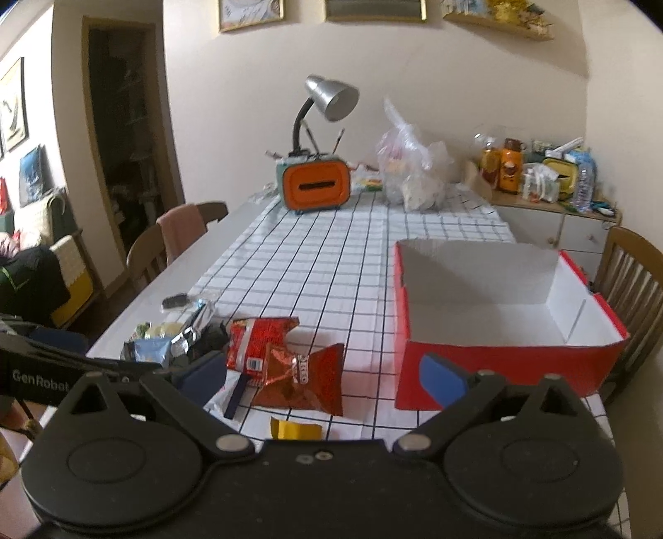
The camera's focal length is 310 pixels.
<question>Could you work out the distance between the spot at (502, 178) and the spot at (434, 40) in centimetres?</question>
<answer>59.1</answer>
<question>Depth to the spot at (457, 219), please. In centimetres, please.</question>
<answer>76.3</answer>
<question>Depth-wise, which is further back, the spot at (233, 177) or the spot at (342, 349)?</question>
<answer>spot at (233, 177)</answer>
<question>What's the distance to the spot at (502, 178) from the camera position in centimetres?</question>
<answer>89.7</answer>
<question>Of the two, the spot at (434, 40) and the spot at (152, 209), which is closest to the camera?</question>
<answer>spot at (434, 40)</answer>
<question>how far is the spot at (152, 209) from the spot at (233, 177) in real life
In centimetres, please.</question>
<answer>233.4</answer>
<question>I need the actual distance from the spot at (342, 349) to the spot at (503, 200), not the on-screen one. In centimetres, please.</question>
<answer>82.6</answer>
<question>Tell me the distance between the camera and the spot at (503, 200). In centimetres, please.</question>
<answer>86.0</answer>
